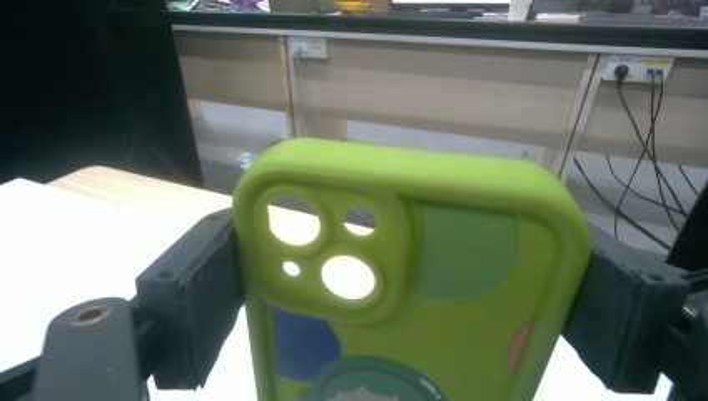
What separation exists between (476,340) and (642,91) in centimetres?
148.2

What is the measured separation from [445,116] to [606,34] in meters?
0.660

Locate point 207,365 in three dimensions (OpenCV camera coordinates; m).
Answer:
(-0.031, 0.035, 0.078)

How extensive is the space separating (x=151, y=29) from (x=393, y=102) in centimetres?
94.1

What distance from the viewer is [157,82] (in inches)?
50.67

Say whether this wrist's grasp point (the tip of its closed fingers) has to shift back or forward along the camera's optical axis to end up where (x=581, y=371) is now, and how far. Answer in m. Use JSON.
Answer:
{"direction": "forward", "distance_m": 0.151}

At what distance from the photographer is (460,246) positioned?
79mm

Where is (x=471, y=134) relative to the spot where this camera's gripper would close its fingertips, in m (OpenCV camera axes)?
(0.495, -0.296, 1.423)

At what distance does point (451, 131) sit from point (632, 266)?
1568 millimetres

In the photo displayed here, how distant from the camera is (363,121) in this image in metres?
1.678

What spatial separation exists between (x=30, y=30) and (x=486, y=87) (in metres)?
1.522

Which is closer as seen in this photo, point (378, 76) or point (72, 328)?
point (72, 328)

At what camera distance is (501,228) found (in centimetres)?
7.6

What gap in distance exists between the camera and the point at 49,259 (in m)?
0.357

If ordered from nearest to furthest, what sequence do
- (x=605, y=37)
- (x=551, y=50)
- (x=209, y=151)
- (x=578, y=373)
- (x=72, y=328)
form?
(x=72, y=328) → (x=578, y=373) → (x=605, y=37) → (x=551, y=50) → (x=209, y=151)

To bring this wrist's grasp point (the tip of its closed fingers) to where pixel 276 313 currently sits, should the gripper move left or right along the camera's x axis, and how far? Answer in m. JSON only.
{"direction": "left", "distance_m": 0.029}

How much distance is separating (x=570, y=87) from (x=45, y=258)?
1516mm

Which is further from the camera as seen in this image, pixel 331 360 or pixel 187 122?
pixel 187 122

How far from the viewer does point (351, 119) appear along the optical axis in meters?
1.698

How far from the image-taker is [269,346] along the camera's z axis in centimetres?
10.1

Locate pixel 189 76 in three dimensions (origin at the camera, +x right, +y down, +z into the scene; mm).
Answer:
(-853, -659, 1883)

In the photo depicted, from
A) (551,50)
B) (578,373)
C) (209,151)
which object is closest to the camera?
(578,373)

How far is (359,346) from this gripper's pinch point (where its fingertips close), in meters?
0.035

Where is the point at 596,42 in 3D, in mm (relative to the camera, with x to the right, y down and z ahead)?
(629, -412, 927)

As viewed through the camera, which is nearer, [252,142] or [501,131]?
[501,131]

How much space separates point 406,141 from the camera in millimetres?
1695

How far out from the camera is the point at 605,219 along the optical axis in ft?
5.215
